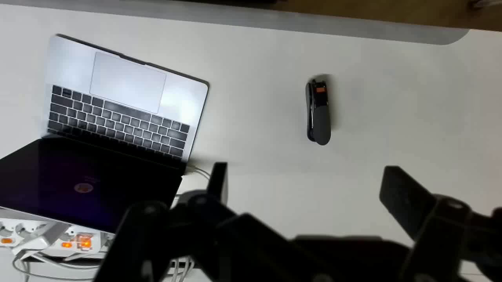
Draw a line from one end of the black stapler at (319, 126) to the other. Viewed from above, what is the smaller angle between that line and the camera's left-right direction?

84°

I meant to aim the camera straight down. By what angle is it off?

18°

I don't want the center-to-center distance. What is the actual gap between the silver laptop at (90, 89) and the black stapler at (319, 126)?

0.197 m

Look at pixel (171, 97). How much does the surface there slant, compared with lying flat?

1°

